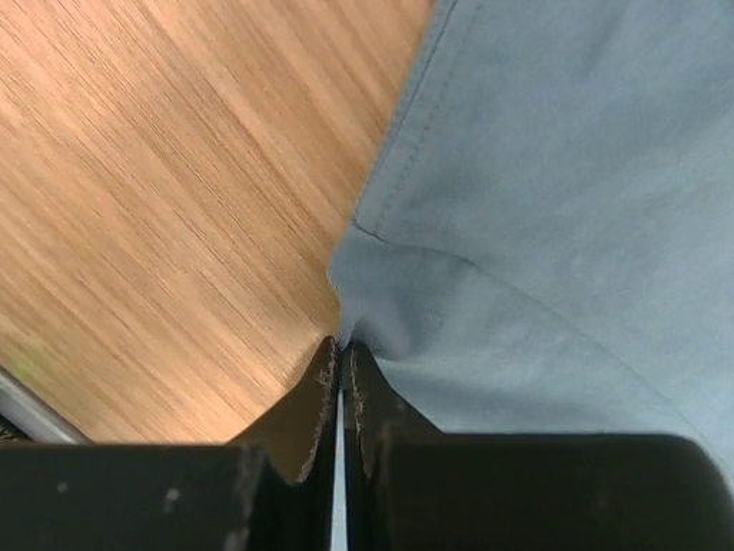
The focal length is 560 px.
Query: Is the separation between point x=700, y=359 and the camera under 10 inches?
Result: yes
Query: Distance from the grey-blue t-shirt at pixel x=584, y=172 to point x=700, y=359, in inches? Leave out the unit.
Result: 2.8
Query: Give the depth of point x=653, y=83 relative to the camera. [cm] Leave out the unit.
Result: 13.5
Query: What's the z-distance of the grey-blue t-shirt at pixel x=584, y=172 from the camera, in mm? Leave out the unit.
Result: 144
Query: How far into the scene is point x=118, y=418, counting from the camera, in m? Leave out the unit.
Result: 0.166
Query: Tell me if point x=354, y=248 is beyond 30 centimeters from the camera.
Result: no
